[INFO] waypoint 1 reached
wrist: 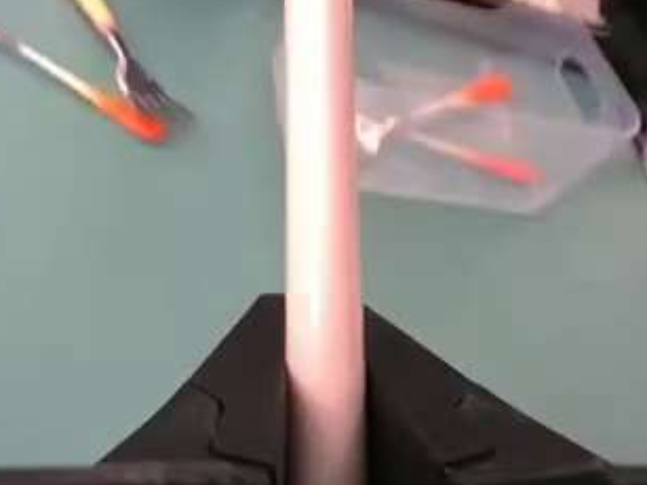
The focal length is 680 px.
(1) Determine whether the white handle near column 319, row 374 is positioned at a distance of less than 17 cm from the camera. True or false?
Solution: True
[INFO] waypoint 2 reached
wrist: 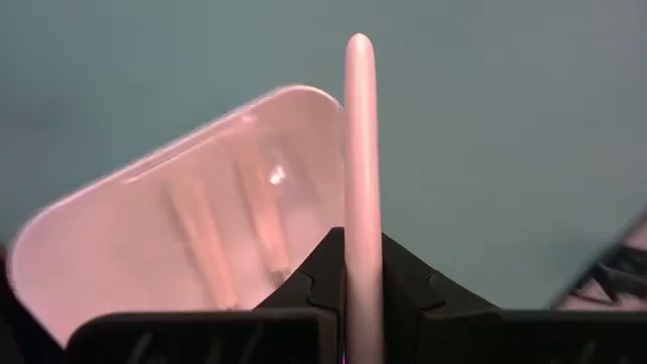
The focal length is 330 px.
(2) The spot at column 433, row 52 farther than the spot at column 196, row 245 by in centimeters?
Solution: 6.3 cm
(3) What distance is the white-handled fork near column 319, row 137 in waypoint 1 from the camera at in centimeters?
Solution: 8.4 cm
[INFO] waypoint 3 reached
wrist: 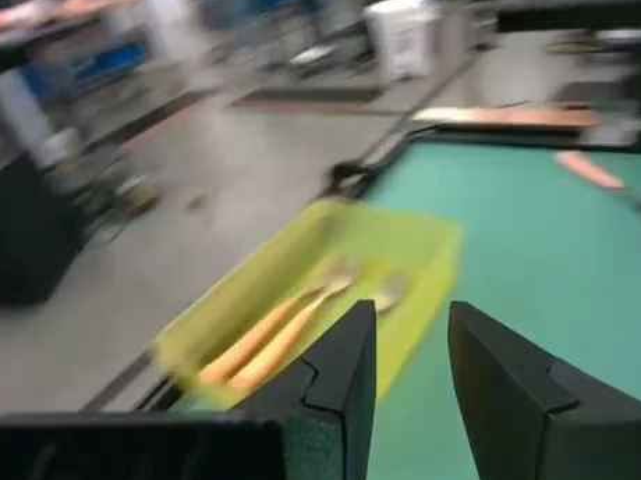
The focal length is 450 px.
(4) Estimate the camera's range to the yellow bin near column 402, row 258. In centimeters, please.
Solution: 49.7 cm
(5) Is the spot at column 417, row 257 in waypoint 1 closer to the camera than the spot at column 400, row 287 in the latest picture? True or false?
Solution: True
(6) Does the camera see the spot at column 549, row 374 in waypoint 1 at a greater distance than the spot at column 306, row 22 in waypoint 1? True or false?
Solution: True
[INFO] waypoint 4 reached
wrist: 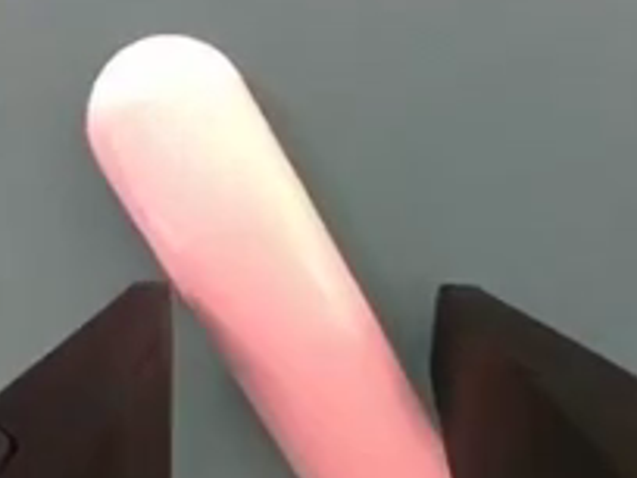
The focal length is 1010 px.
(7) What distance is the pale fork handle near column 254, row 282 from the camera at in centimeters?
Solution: 10.6 cm
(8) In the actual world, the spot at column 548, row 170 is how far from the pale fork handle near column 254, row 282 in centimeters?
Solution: 3.2 cm
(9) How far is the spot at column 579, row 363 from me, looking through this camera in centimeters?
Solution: 8.9 cm
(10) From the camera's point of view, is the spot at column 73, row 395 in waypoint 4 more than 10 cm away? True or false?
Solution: False
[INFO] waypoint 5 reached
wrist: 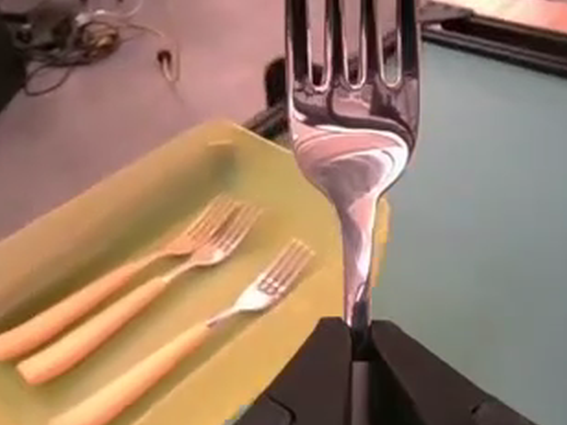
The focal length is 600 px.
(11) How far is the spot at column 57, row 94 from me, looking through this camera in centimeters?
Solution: 260.3 cm
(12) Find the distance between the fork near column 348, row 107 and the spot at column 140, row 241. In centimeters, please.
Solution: 37.7 cm
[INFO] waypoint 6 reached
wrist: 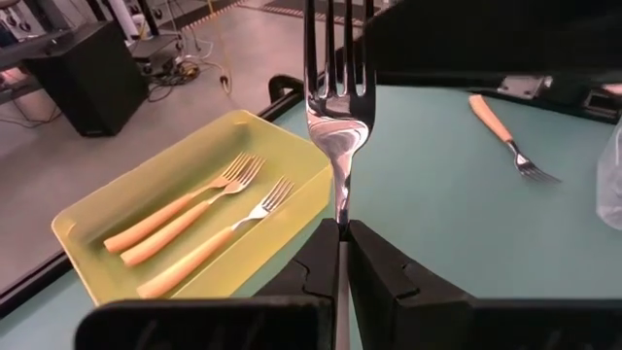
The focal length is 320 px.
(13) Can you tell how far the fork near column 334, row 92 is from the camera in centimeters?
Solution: 10.6 cm
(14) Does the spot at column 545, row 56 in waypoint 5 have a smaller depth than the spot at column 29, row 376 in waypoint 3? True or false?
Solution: True
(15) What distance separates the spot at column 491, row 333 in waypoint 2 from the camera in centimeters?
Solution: 3.7 cm
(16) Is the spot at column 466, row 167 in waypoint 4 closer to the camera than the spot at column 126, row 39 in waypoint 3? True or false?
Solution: True
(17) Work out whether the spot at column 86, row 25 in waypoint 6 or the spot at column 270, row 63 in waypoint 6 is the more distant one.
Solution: The spot at column 270, row 63 in waypoint 6
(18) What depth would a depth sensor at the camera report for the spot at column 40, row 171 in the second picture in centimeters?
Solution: 17.1 cm
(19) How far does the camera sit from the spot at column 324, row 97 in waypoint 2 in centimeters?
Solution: 22.5 cm
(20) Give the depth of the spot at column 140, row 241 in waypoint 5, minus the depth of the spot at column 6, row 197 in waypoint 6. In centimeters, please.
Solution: -134.5 cm
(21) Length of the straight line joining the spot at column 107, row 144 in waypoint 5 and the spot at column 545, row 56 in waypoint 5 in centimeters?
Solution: 191.1 cm
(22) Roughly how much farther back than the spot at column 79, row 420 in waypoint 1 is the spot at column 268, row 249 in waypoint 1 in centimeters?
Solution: 8.7 cm
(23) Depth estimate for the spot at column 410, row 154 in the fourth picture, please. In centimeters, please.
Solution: 10.5 cm
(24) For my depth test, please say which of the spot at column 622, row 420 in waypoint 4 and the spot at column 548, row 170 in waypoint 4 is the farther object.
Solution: The spot at column 548, row 170 in waypoint 4
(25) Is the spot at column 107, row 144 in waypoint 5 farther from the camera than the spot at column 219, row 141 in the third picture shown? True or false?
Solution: False
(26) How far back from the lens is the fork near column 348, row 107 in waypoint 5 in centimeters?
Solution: 10.9 cm
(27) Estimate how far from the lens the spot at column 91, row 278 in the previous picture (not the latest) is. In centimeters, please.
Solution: 44.0 cm
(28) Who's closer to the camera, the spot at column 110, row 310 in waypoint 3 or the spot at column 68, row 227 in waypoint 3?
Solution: The spot at column 110, row 310 in waypoint 3
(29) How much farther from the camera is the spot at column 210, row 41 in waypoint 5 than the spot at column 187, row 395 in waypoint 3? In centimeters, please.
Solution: 239.9 cm
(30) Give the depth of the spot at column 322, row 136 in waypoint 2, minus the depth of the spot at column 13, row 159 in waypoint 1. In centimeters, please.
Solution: -8.8 cm
